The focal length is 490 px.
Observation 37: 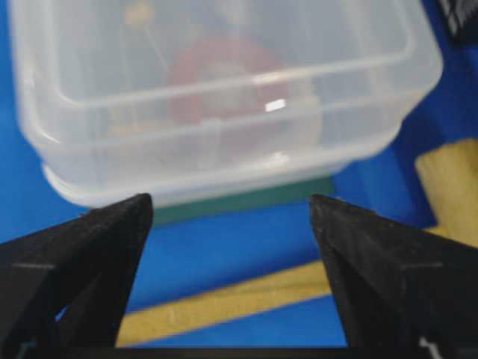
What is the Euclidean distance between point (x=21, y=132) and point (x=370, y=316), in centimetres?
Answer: around 30.1 centimetres
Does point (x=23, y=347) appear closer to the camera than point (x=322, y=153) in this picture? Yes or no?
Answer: yes
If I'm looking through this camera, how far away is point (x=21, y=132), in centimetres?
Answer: around 34.6 centimetres
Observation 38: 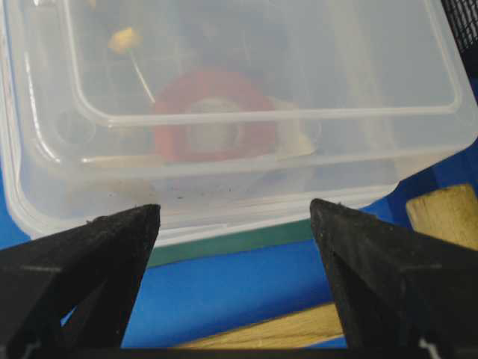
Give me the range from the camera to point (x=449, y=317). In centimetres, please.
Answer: around 7.7 centimetres
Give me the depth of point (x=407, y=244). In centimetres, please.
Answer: around 10.2 centimetres
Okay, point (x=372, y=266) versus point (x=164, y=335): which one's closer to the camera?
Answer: point (x=372, y=266)
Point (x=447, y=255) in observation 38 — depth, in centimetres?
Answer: around 9.5 centimetres
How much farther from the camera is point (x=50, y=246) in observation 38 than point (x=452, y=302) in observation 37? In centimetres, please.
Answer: 2.3 centimetres
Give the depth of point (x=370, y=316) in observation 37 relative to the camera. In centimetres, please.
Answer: around 12.0 centimetres
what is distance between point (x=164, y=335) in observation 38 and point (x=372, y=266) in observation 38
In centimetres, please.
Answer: around 22.3 centimetres
